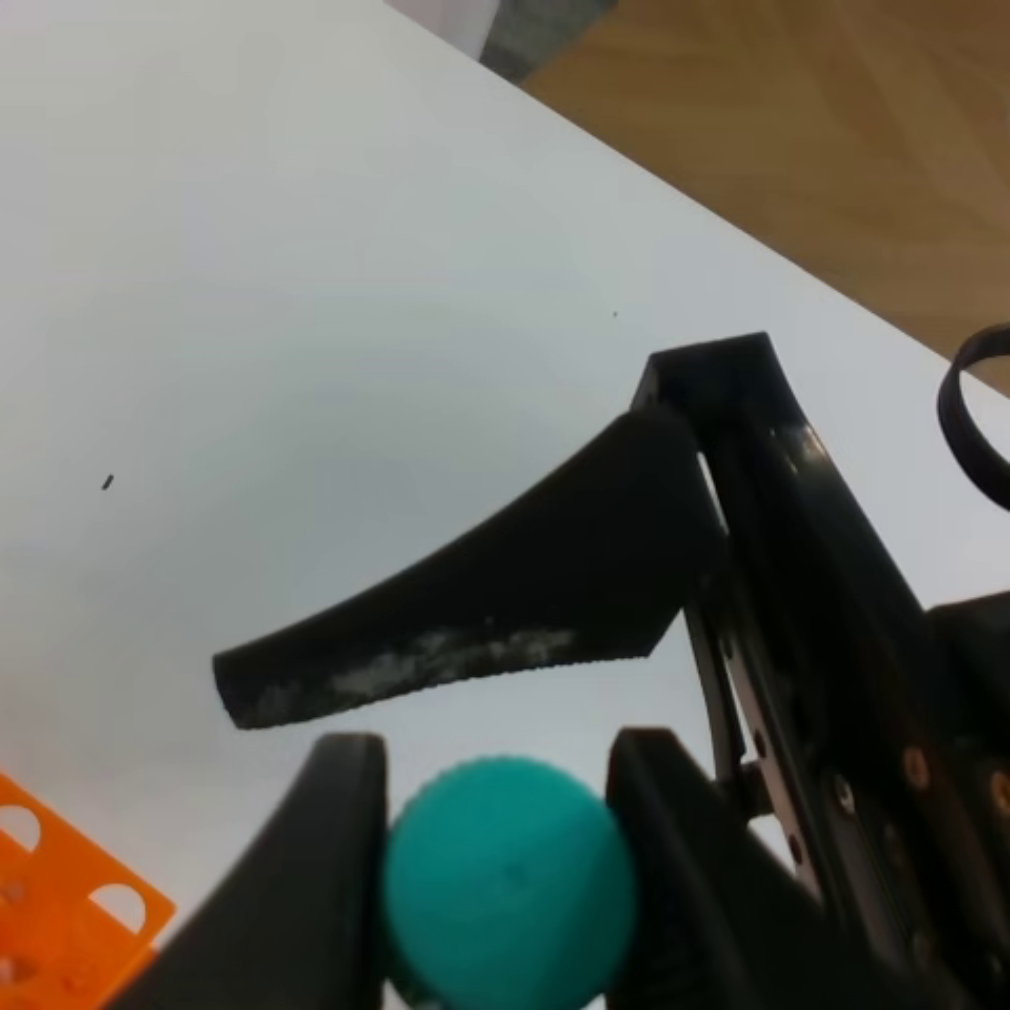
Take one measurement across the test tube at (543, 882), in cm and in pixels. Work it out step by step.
Actual size ≈ 1.9 cm
Edges: (384, 882), (634, 882)
Size in pixels = 634 - 384 = 250 px
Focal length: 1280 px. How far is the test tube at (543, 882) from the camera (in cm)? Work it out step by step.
Distance = focal length * actual size / size in pixels = 1280 * 1.9 / 250 = 9.7 cm
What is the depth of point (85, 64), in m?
0.567
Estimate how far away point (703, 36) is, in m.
1.473
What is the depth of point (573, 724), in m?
0.422
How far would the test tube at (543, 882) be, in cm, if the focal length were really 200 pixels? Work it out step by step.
Distance = focal length * actual size / size in pixels = 200 * 1.9 / 250 = 1.5 cm
